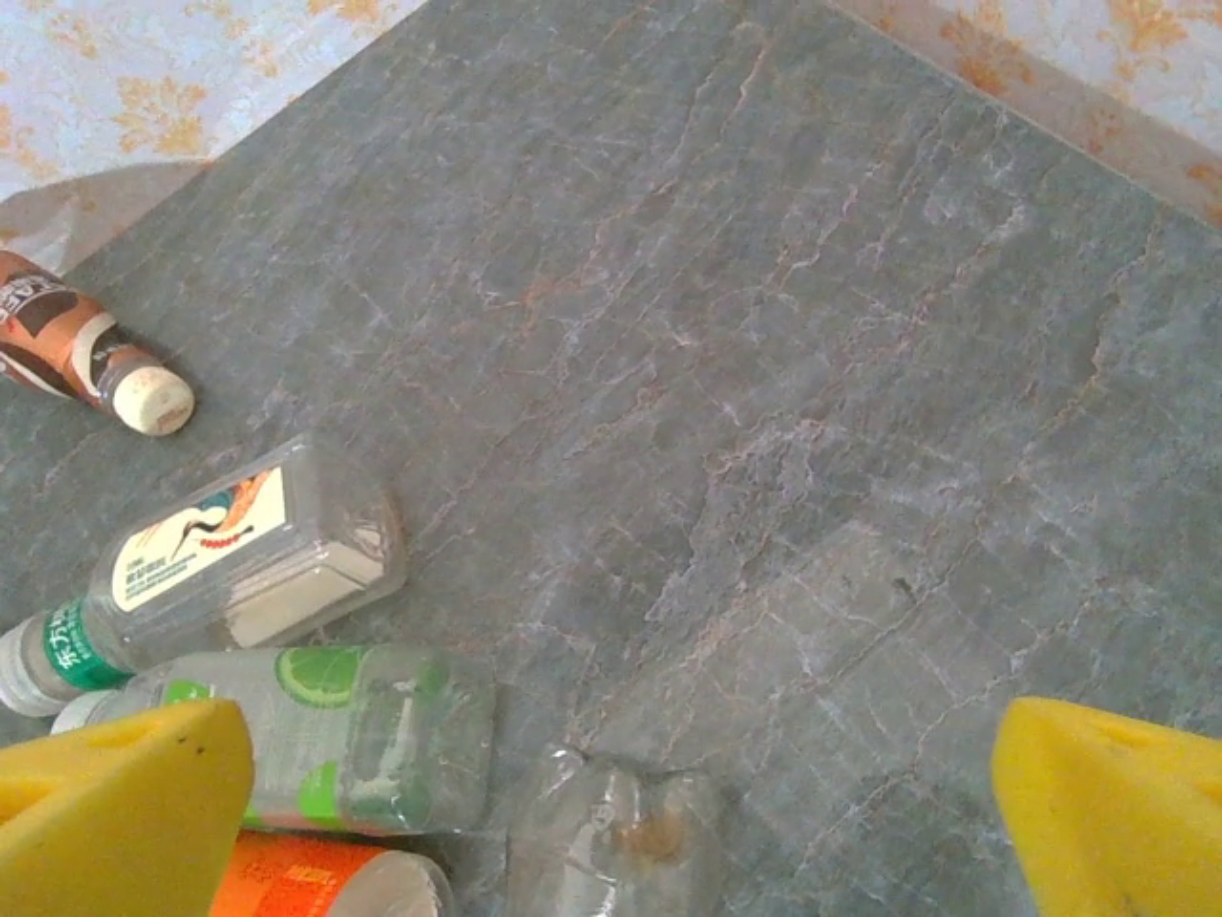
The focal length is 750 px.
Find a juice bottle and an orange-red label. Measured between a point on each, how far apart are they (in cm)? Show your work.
Juice bottle: at (371, 736), depth ≈ 22.1 cm
Orange-red label: at (277, 877), depth ≈ 21.5 cm
Gap across the image ≈ 4.7 cm
Depth gap = 22.1 − 21.5 = 0.6 cm
Distance = √(gap across the image² + depth gap²) = √(4.7² + 0.6²) = 4.7 cm
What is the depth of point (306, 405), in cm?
36.3
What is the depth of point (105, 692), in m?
0.280
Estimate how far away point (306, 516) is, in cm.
26.0
